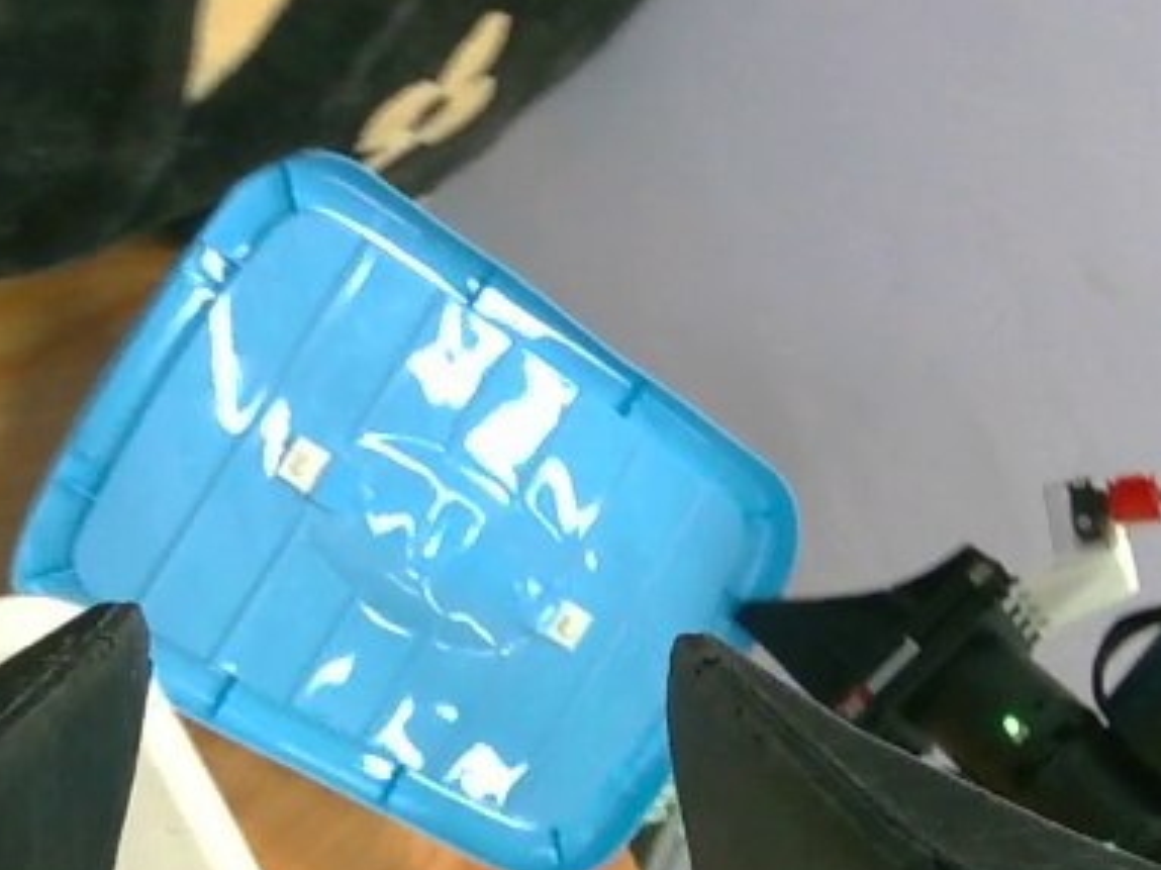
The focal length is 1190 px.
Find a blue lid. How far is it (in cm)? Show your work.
Location: (410, 528)
Edges: (266, 752), (565, 317)
Span in the image = sqrt((565 - 266)**2 + (752 - 317)**2) = 528 px
Actual span ~ 22.8 cm
Distance = focal length * actual span / span in the image = 1190 * 22.8 / 528 = 51.4 cm
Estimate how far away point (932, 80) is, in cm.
67.4
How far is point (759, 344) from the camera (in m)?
0.78
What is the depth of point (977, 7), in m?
0.65
